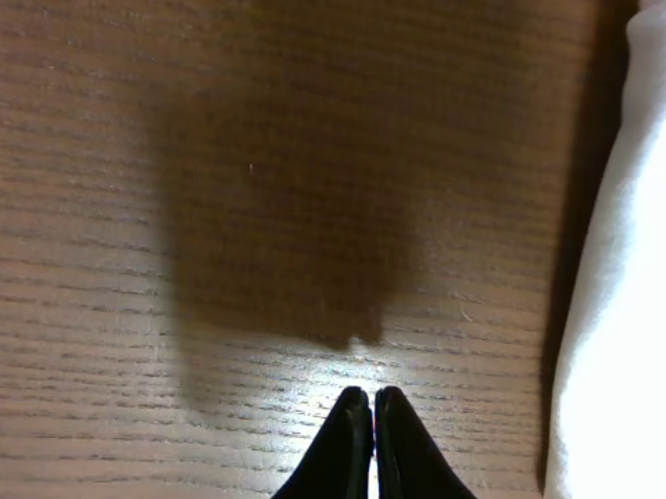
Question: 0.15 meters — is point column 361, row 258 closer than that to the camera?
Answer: Yep.

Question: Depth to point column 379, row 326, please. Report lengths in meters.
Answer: Approx. 0.110 meters.

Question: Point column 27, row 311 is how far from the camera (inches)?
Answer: Approx. 4.1 inches.

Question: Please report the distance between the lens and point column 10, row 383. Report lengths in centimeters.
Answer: Approx. 10.8 centimeters.

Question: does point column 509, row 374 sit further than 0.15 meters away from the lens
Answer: Nope.

